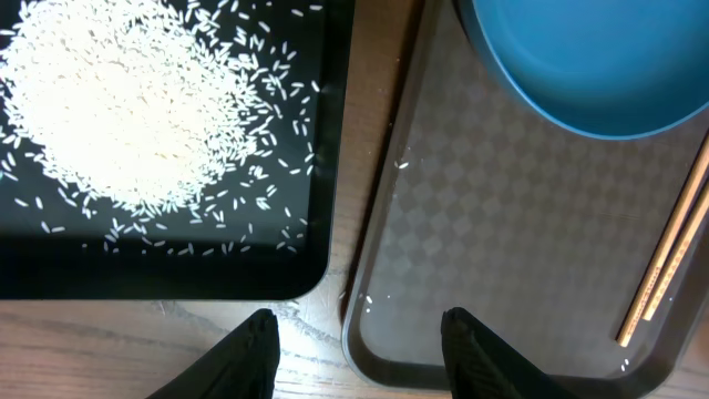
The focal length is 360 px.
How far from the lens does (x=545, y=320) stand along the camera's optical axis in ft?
0.932

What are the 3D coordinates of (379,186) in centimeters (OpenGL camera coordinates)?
(1.4, 0.9, -23.2)

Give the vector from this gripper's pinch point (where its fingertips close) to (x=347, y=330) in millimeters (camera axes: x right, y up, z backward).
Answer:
(-6, -56, -151)

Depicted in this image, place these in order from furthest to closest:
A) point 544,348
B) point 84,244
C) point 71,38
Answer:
1. point 544,348
2. point 84,244
3. point 71,38

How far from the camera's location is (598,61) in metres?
0.240

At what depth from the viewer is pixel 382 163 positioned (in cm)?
23.1

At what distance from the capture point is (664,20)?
23.5 cm

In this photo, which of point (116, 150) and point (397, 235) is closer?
point (116, 150)

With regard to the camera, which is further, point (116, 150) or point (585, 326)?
point (585, 326)

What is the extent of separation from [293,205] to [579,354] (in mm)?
270

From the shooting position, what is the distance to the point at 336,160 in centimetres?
21.0

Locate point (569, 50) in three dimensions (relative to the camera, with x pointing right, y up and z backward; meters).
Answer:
(0.141, 0.099, -0.236)

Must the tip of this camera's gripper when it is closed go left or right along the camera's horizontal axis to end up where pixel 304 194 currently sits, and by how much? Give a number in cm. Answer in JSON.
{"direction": "left", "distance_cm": 3.2}

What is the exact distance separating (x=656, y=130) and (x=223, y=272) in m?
0.267

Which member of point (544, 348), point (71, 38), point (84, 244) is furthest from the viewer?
point (544, 348)

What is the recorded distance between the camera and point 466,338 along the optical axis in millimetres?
77

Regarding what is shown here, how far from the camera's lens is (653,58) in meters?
0.235

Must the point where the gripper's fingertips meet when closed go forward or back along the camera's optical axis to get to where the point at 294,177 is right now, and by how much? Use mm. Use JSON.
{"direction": "forward", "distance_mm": 125}

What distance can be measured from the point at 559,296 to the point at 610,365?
3.69 inches

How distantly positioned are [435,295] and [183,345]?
17.4 centimetres

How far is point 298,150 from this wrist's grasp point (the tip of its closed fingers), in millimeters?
142

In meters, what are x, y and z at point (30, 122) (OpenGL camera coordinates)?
(-0.171, 0.041, -0.187)

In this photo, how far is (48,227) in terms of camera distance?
20.0cm

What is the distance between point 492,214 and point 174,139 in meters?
0.210

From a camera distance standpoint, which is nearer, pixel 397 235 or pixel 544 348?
pixel 397 235

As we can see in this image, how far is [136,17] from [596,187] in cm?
31.6

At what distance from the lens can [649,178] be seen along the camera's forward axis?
0.273 metres
